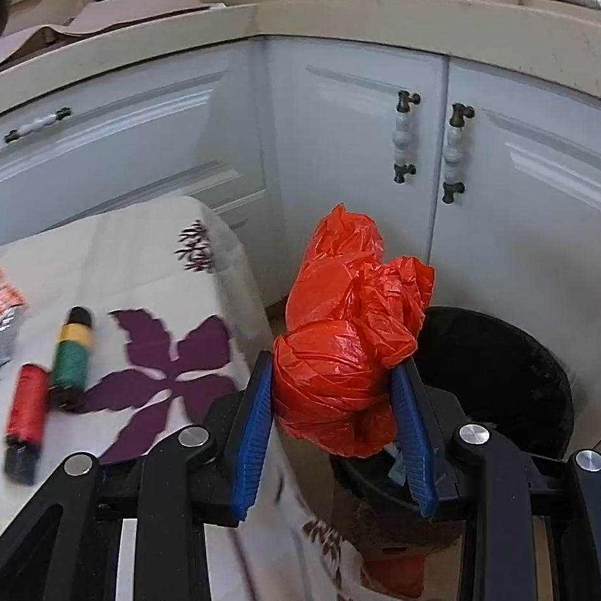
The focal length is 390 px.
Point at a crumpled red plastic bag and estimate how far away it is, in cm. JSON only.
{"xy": [345, 339], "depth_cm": 10.7}
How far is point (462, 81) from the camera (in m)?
0.374
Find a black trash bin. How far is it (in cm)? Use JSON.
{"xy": [512, 365], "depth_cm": 44.6}
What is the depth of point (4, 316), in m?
0.197
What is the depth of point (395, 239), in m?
0.581
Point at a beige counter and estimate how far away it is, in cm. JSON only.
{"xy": [551, 31], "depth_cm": 24.2}
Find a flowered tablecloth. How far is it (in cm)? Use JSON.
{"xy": [160, 282], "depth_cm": 26.8}
